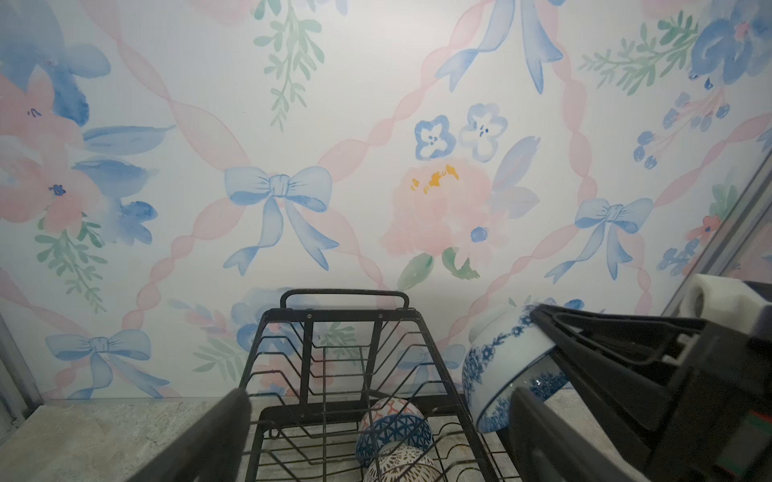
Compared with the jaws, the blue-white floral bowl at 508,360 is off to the right.
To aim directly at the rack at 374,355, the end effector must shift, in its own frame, down.
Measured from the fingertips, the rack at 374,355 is 0.322m away.
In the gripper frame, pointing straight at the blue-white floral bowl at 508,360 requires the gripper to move down.
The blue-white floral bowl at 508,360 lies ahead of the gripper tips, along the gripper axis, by 0.062m.
